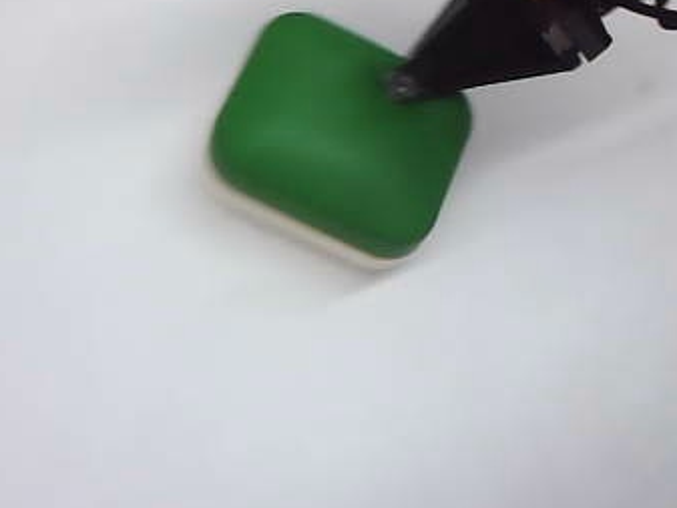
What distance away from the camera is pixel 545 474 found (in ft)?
1.314

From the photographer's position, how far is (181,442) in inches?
13.98

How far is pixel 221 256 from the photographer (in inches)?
15.57

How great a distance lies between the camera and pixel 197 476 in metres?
0.351

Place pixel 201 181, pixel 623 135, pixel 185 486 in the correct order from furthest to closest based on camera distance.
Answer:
pixel 623 135 → pixel 201 181 → pixel 185 486

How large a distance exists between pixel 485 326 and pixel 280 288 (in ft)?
0.324

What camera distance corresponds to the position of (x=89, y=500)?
33.5 centimetres

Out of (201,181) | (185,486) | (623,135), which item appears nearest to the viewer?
(185,486)

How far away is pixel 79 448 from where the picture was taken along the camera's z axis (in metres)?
0.342

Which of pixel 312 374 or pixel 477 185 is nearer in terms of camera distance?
pixel 312 374

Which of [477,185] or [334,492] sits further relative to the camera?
[477,185]

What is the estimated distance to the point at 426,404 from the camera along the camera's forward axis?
1.301ft

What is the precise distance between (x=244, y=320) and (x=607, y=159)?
0.236m

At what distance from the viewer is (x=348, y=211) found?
0.370 m

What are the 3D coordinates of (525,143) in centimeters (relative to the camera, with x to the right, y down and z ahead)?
(10.1, -5.9, 48.5)

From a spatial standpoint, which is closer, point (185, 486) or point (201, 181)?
point (185, 486)

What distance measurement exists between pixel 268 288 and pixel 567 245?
0.535 feet

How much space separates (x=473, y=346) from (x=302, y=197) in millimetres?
112

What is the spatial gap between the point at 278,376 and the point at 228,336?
0.027 m

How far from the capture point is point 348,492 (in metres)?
0.367

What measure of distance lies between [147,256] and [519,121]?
22.1 centimetres

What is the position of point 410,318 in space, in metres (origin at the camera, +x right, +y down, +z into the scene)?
(0.033, 0.029, 0.413)

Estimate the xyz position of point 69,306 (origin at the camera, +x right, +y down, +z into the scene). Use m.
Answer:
(-0.106, 0.020, 0.364)
